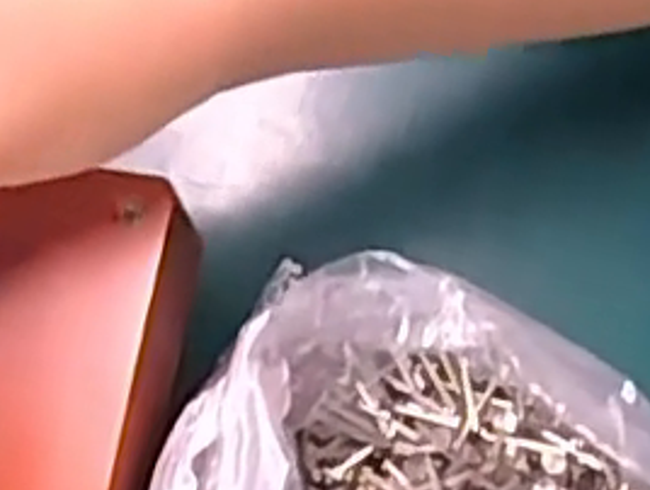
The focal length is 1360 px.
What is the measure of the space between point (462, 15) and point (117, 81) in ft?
0.299

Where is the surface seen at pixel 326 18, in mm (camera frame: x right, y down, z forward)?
(0, -53, 315)

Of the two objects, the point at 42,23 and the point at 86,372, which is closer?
the point at 42,23

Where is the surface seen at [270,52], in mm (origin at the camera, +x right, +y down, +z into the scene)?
(-12, -44, 309)

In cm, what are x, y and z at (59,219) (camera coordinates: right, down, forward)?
(-6.3, -0.6, 32.4)

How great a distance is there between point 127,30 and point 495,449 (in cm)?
12.2

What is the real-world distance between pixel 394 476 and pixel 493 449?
0.90 inches

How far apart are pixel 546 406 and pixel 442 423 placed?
0.92 inches

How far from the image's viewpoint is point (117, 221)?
32.6cm

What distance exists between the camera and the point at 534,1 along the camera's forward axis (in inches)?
13.32

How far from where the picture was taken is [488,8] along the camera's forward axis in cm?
33.4

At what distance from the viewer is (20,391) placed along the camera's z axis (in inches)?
12.35

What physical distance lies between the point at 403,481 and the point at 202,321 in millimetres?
172

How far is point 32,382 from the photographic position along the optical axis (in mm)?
315

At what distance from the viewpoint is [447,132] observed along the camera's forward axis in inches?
16.96

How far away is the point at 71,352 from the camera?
31.8cm

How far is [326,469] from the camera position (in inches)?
11.71

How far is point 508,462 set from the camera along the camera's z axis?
0.986ft

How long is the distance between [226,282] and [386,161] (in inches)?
2.72
